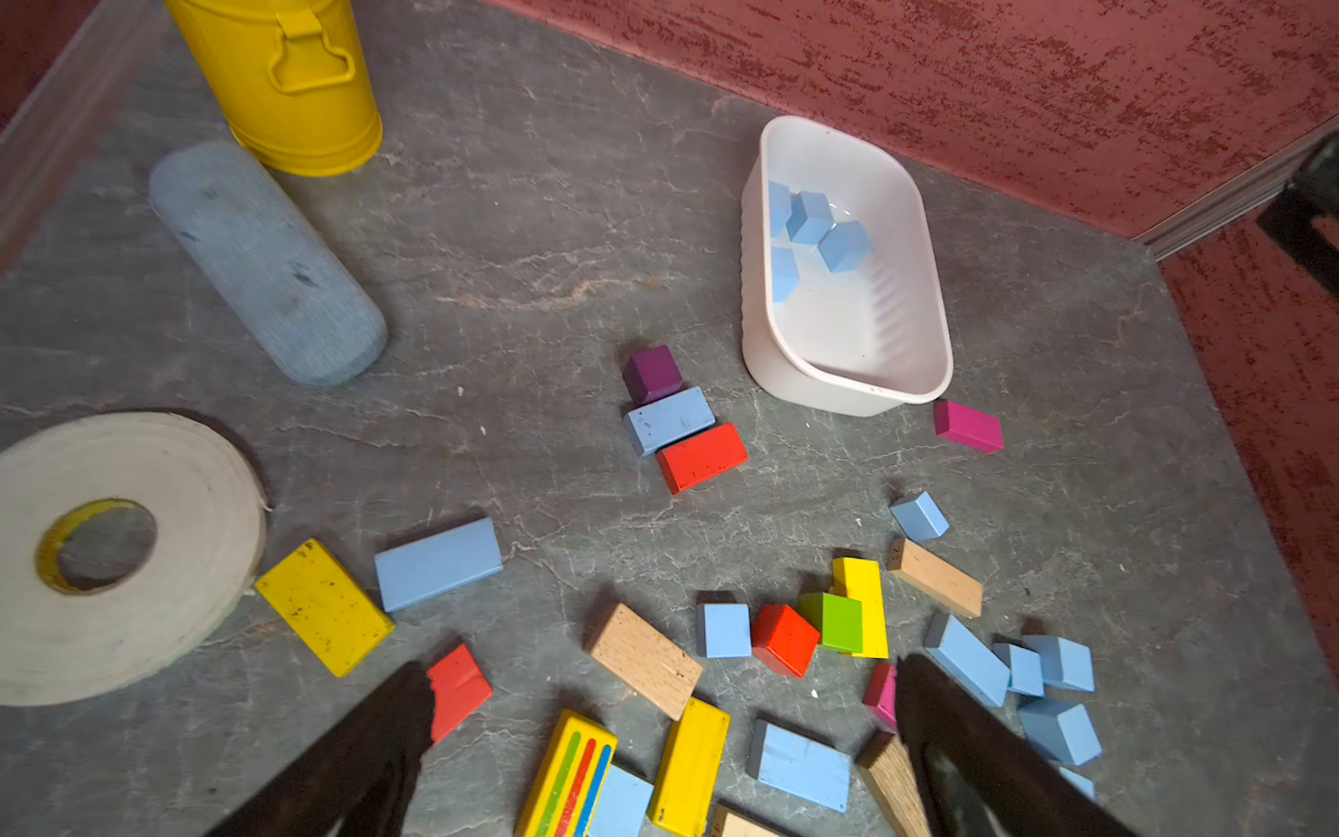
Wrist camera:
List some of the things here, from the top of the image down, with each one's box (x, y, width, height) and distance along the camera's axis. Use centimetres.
1. yellow metal bucket: [166, 0, 217, 176]; 26.6 cm
2. white plastic bin: [741, 116, 212, 300]; 43.5 cm
3. light blue block: [786, 192, 48, 53]; 42.5 cm
4. light blue block: [818, 222, 53, 51]; 43.1 cm
5. light blue block: [625, 387, 91, 70]; 32.5 cm
6. pink block: [935, 401, 69, 52]; 41.8 cm
7. light blue block: [891, 492, 58, 50]; 35.9 cm
8. light blue block: [375, 518, 127, 94]; 25.1 cm
9. natural wooden block: [888, 538, 95, 79]; 35.2 cm
10. yellow block: [255, 539, 139, 138]; 23.4 cm
11. yellow block: [833, 557, 56, 102]; 33.5 cm
12. green block: [798, 593, 65, 61]; 30.2 cm
13. natural wooden block: [589, 603, 113, 118]; 25.9 cm
14. light blue block: [924, 612, 86, 95]; 33.9 cm
15. light blue block: [1022, 635, 73, 57]; 34.8 cm
16. yellow block: [651, 698, 79, 139]; 26.2 cm
17. light blue block: [1018, 699, 84, 68]; 32.8 cm
18. yellow block: [515, 709, 102, 128]; 22.7 cm
19. light blue block: [748, 719, 104, 94]; 27.7 cm

